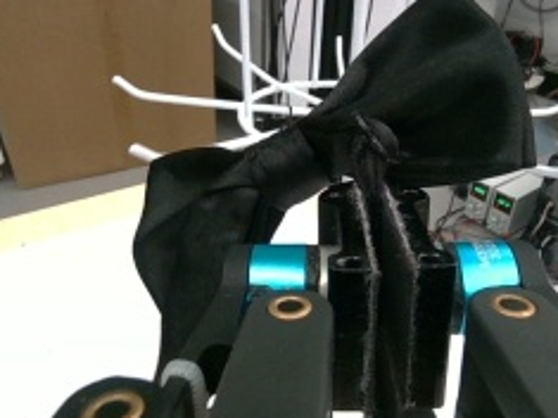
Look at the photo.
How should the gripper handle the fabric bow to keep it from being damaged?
Grip it gently and avoid pulling hard.
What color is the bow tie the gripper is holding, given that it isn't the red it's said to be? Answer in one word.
Black
Which object has the greater depth, point (293, 321) or the knot at (359, 141)?
knot at (359, 141)
distance camera point (184, 141)
[mm]
2077
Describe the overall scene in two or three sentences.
A dark robotic gripper with bright blue cylindrical parts holds a piece of bow-shaped fabric above a white surface. Behind it is a white rack with several curved prongs, and a large brown panel stands on the left. On the right, there are some electronic devices with lit green displays among cables.
I want to know how far point (248, 290) is from the camera. [mm]
85
